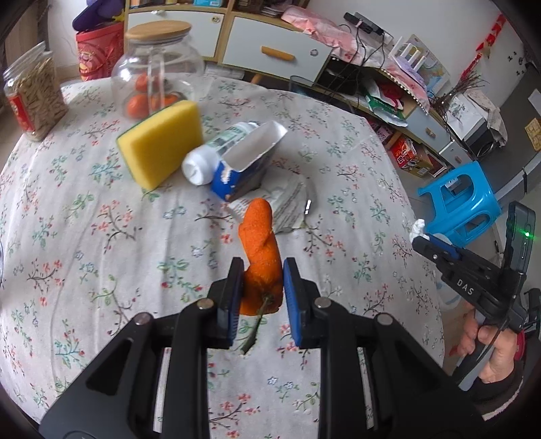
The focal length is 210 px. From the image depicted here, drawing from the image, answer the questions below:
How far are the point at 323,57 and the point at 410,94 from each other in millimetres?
457

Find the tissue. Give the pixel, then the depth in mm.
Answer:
(418, 228), 200 mm

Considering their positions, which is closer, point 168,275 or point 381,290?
point 168,275

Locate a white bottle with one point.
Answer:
(216, 152)

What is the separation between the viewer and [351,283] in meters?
0.22

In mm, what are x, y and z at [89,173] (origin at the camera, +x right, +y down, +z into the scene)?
(-198, -45, 174)

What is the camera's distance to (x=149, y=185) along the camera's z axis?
0.18m

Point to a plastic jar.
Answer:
[34,91]

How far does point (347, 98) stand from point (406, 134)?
458mm

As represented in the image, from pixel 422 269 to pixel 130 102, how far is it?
1.645ft

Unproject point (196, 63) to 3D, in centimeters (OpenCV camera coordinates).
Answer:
(-8.6, -19.6, 21.1)

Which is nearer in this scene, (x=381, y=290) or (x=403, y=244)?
(x=381, y=290)

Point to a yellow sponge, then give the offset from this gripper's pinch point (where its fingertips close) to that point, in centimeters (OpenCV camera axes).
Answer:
(162, 142), offset (-9.1, -10.0, 3.7)

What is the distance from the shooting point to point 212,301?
7.5cm

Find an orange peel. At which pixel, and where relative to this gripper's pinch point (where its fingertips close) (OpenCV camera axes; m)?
[260,243], offset (-0.001, -0.018, -0.019)

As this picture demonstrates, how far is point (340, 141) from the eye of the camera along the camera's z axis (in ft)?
1.12

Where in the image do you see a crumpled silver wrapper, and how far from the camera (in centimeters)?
[287, 203], 22.1 centimeters

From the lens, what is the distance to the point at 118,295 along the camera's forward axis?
13.8 cm

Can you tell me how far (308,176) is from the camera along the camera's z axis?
0.27m

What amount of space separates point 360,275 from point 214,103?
0.32m

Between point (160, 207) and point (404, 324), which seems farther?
point (404, 324)

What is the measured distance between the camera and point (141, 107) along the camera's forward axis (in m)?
0.20

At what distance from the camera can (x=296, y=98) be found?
0.36m
